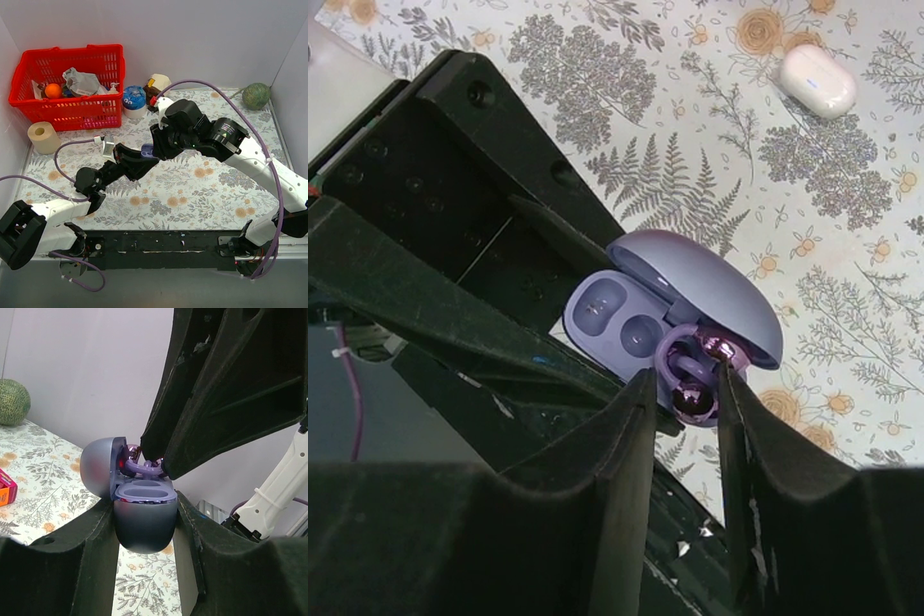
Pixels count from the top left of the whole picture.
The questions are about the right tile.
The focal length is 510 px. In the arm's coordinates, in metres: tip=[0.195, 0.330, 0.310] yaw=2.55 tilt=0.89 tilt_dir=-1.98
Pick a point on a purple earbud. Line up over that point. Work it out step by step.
Purple earbud: pixel (696, 385)
Going straight down, the gripper lands at: (690, 376)
Offset right in the picture ≈ 0.002 m
Offset up in the picture ≈ -0.003 m
Picture right, in the arm's axes = (cos(yaw), sin(yaw)) = (cos(2.55), sin(2.55)) = (-0.830, 0.558)
Picture up, in the arm's axes = (-sin(yaw), cos(yaw)) = (-0.558, -0.830)
Move = offset right × picture right + offset up × picture up = 0.002 × (-0.830, 0.558) + (-0.003) × (-0.558, -0.830) = (0.000, 0.004) m
Target = tip + move = (0.195, 0.330) + (0.000, 0.004) = (0.195, 0.334) m
Length of the move = √(0.000² + 0.004²) = 0.004 m
Lined up before moving (within 0.02 m)? 0.004 < 0.02, so yes
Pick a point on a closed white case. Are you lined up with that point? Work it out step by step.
Closed white case: pixel (817, 81)
Going straight down, the gripper lands at: (690, 376)
Offset right in the picture ≈ 0.043 m
Offset up in the picture ≈ 0.203 m
Picture right, in the arm's axes = (cos(yaw), sin(yaw)) = (cos(2.55), sin(2.55)) = (-0.830, 0.558)
Picture up, in the arm's axes = (-sin(yaw), cos(yaw)) = (-0.558, -0.830)
Move = offset right × picture right + offset up × picture up = 0.043 × (-0.830, 0.558) + 0.203 × (-0.558, -0.830) = (-0.149, -0.144) m
Target = tip + move = (0.195, 0.330) + (-0.149, -0.144) = (0.046, 0.186) m
Length of the move = √((-0.149)² + (-0.144)²) = 0.207 m
Lined up (within 0.02 m)? 0.207 ≥ 0.02, so no
